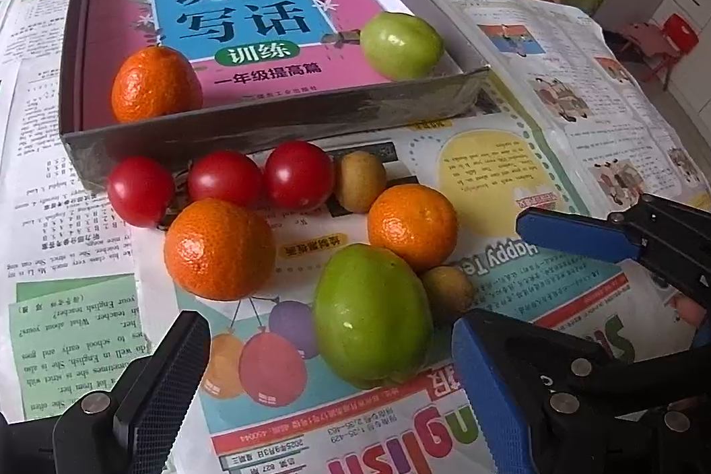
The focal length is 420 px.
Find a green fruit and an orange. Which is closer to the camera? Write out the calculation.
Green fruit: pixel (371, 306), depth ≈ 13.3 cm
Orange: pixel (412, 221), depth ≈ 16.6 cm
Compare the depths: 13.3 < 16.6
Closer to the camera: green fruit
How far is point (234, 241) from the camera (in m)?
0.134
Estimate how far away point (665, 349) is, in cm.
18.6
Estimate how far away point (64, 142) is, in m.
0.142
